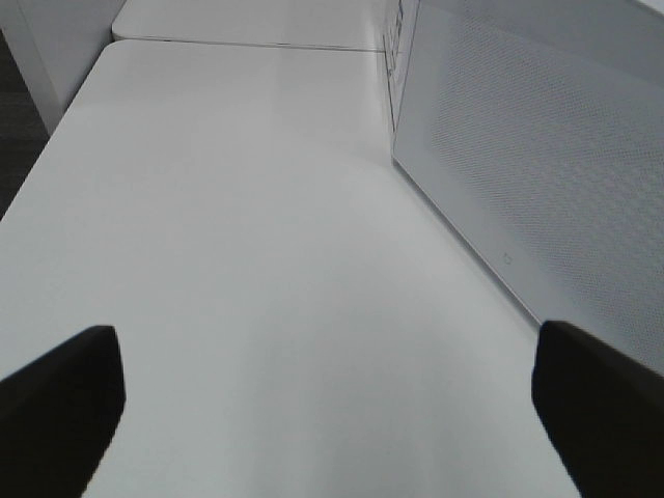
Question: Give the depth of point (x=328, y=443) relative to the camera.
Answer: It's about 34.2 centimeters away.

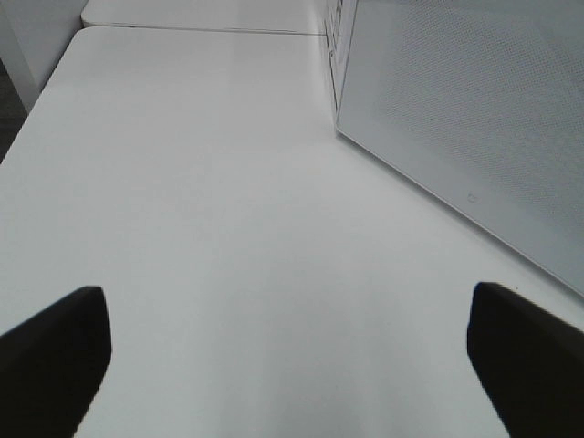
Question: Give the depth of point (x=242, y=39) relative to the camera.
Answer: It's about 65.9 centimeters away.

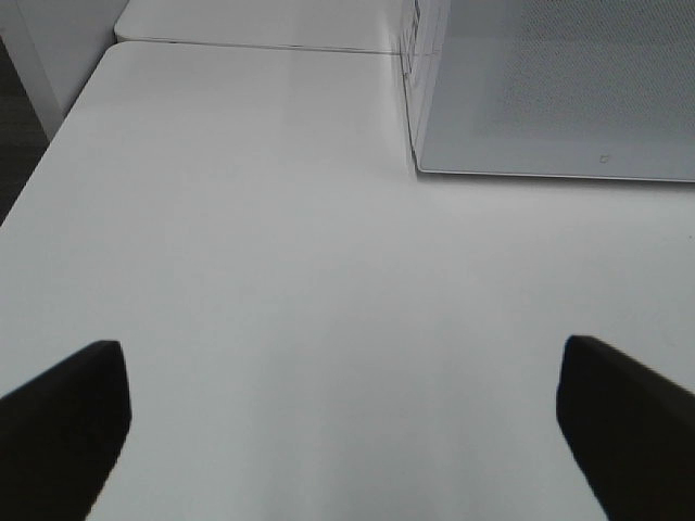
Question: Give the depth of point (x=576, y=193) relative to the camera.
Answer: It's about 51.2 centimeters away.

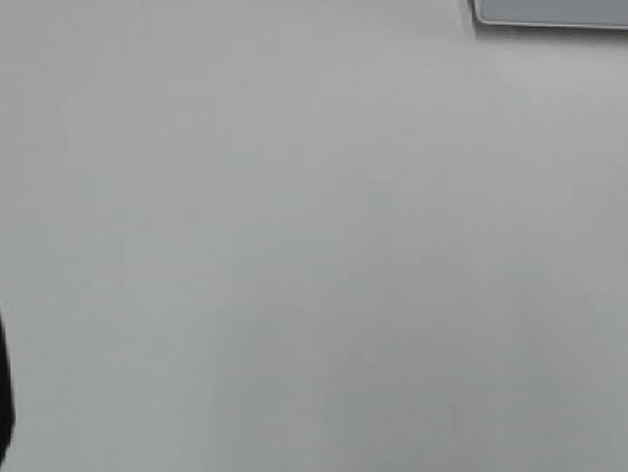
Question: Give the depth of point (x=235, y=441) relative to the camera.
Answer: It's about 35.8 centimeters away.

